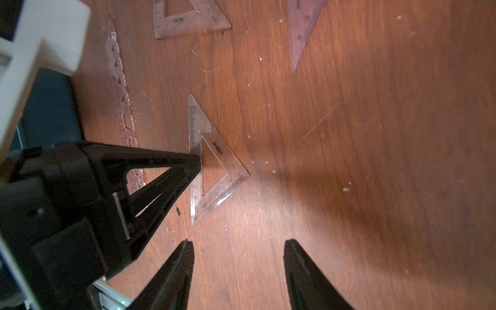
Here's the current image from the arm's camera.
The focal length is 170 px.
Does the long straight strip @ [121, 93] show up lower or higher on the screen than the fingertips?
higher
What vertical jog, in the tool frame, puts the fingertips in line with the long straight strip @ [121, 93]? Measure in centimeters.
up: 5.5 centimeters
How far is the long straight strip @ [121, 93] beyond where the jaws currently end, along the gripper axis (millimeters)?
144 millimeters
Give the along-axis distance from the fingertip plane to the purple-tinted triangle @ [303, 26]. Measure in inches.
2.3 inches
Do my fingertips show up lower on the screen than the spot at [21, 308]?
no
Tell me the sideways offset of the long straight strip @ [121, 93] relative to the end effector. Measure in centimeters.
left: 14.0 centimeters
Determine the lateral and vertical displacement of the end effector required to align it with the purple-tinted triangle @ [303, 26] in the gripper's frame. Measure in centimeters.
right: 3.5 centimeters / up: 10.4 centimeters
